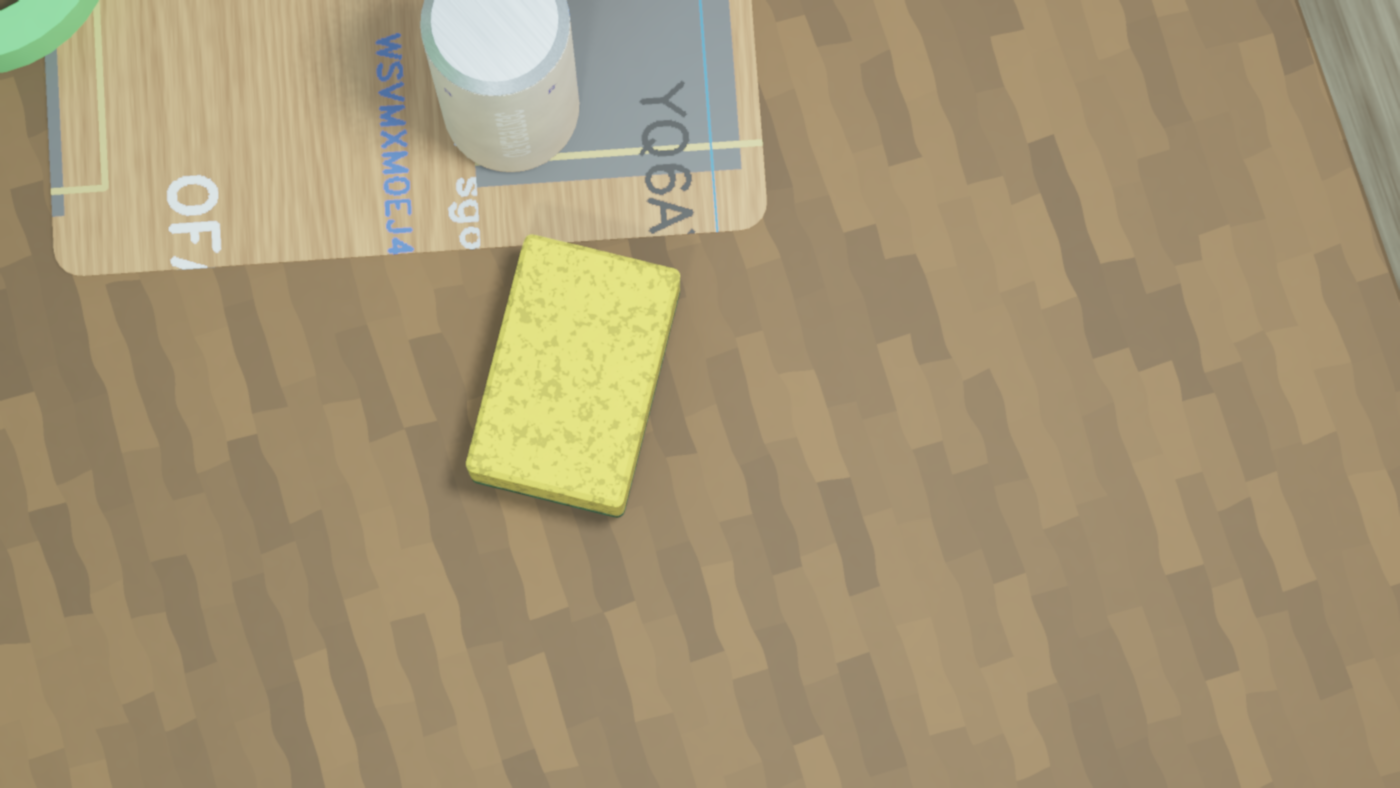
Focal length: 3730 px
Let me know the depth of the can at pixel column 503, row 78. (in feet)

4.3ft

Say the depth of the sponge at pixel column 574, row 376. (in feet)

4.6ft

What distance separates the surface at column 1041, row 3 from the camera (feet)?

4.8ft

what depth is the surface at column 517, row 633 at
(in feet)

4.7ft

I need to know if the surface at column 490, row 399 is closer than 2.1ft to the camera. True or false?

False

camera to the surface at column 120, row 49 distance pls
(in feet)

4.8ft

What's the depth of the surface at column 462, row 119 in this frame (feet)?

4.5ft

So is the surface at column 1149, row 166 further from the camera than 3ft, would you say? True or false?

True

